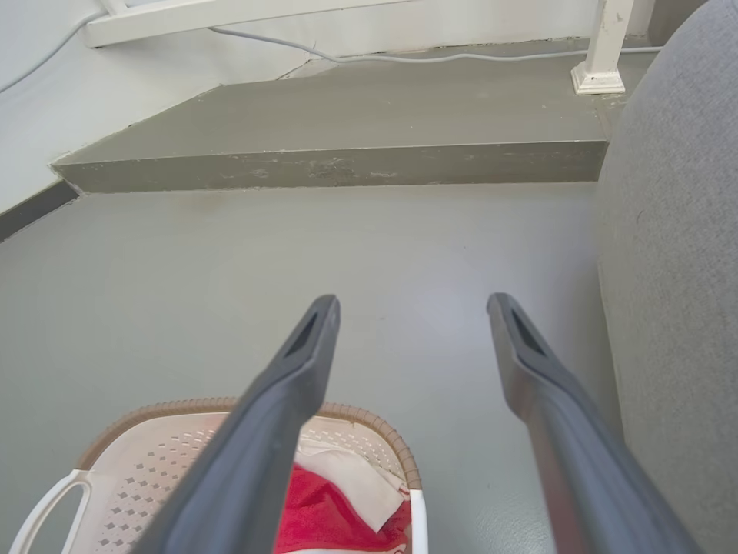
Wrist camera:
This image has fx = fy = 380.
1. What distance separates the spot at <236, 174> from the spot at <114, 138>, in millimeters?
~297 millimeters
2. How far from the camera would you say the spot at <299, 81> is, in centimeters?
~76.9 centimeters
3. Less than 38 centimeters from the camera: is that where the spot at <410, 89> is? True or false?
false
